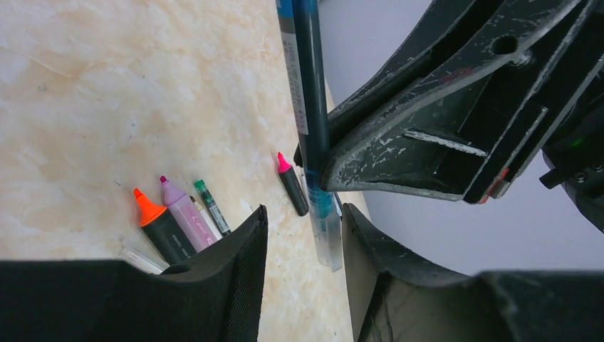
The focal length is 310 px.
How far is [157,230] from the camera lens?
24.9cm

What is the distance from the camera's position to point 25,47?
0.713 feet

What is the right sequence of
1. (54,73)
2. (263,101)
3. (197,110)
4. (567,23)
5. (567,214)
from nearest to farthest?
(567,23)
(54,73)
(197,110)
(263,101)
(567,214)

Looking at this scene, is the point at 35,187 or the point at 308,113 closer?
the point at 308,113

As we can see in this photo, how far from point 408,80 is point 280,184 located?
33.5 cm

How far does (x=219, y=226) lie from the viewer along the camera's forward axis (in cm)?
31.6

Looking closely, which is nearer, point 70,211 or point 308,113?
point 308,113

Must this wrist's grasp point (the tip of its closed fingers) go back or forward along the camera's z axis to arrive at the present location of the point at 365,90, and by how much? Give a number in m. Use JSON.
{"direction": "back", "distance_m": 0.034}

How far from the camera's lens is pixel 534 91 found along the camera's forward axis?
124 millimetres

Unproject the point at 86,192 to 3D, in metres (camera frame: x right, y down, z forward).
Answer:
(-0.163, 0.016, 0.225)

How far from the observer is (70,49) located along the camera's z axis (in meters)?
0.243

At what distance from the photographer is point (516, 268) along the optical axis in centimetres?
63.5

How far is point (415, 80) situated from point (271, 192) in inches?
12.72

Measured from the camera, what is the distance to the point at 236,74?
1.375 ft

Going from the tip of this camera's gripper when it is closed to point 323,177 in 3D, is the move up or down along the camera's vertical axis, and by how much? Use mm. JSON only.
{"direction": "up", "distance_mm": 17}

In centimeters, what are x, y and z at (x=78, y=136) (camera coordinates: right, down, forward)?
(-17.3, -2.6, 23.1)

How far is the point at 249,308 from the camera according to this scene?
94mm

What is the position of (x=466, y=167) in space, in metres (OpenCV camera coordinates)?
(0.072, -0.001, 0.137)

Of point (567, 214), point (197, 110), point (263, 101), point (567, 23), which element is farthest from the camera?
point (567, 214)

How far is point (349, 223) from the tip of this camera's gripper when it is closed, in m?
0.036

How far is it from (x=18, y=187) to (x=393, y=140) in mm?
231

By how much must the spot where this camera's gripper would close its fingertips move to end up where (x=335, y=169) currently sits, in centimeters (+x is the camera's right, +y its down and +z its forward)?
(0.9, -2.0, -5.0)

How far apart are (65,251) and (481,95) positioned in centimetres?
26.3

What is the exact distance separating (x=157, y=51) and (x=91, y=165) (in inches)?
5.76

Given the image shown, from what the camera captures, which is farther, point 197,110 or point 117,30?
point 197,110

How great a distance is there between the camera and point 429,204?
699 mm

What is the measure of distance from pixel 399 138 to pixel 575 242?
68.9 centimetres
